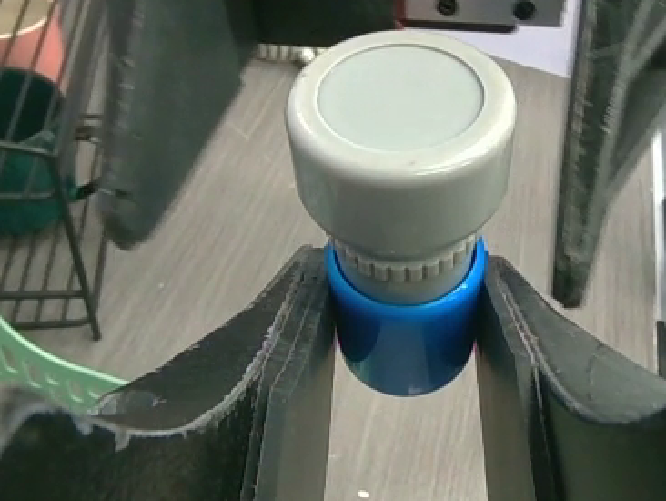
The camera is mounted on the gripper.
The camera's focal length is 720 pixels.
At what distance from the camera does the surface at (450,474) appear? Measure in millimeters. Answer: 49 mm
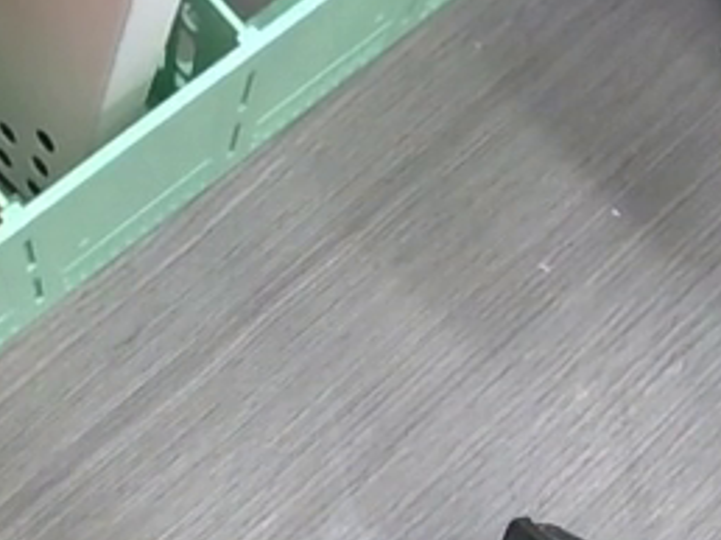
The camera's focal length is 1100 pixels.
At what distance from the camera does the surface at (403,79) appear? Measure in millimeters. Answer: 409 mm
